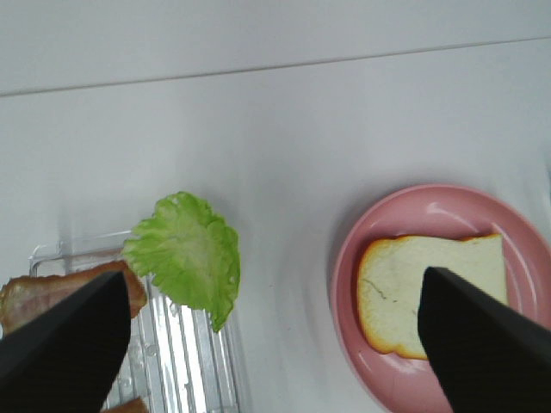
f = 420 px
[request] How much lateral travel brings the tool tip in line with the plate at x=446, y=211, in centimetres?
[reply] To be in line with the plate at x=446, y=211, the fingertips should slide 16.2 cm right.
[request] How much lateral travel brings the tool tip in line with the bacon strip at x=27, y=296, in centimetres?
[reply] To be in line with the bacon strip at x=27, y=296, the fingertips should slide 16.6 cm left.
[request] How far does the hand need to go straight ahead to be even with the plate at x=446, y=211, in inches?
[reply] Only counting the approach direction, the plate at x=446, y=211 is forward of the fingertip plane by 10.0 in.
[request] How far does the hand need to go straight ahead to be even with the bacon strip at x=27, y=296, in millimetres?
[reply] Counting only the direction the gripper points, the bacon strip at x=27, y=296 is ahead of the jaw tips by 148 mm.
